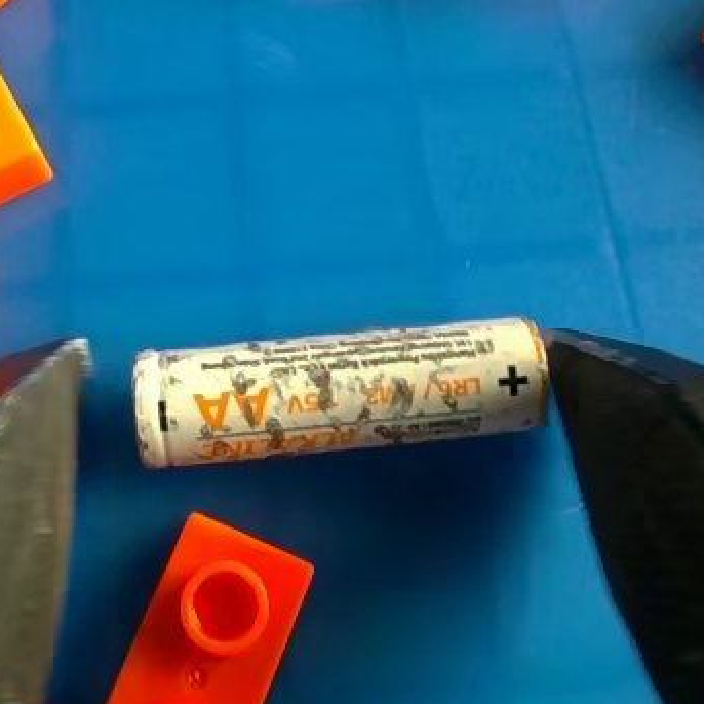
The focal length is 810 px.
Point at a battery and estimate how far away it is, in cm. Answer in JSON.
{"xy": [257, 399], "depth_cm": 9.6}
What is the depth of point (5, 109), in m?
0.111
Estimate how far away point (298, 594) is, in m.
0.093
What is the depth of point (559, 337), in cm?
10.0
